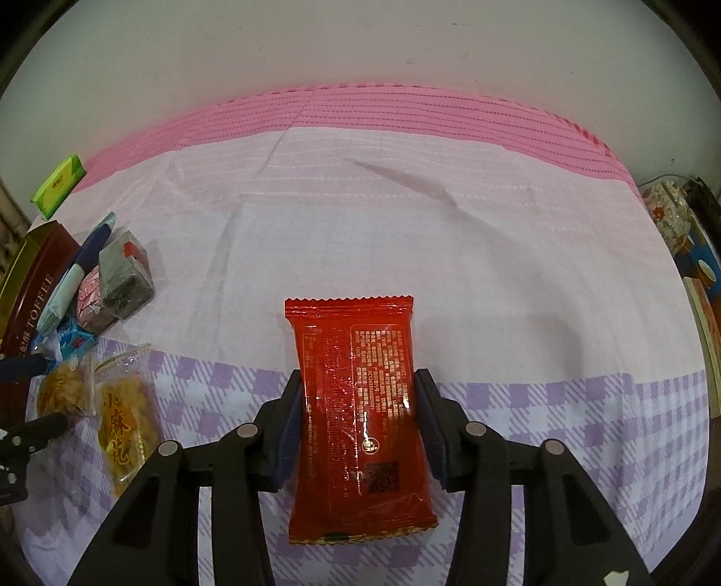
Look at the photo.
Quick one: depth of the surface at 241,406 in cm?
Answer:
12
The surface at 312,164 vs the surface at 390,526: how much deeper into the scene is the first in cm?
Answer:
12
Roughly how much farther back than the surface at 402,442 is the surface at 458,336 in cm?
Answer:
3
